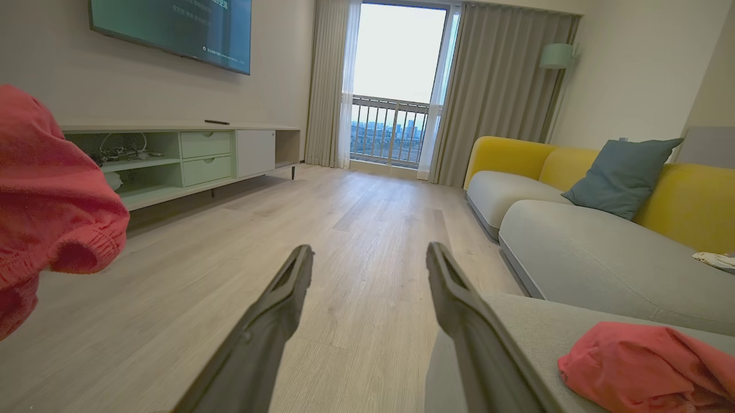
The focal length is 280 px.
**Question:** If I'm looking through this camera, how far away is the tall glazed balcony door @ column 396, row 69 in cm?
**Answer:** 375cm

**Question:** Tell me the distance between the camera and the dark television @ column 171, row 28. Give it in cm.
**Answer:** 158cm

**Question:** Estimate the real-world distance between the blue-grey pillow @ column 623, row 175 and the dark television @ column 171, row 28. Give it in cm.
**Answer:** 255cm

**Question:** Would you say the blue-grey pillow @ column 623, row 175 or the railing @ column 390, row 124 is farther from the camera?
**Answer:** the railing

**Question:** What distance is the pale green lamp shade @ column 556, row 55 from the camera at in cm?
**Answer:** 314cm

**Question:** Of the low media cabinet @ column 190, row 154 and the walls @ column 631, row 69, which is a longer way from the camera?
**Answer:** the walls

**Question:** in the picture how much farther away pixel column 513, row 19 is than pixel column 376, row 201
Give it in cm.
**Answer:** 86cm

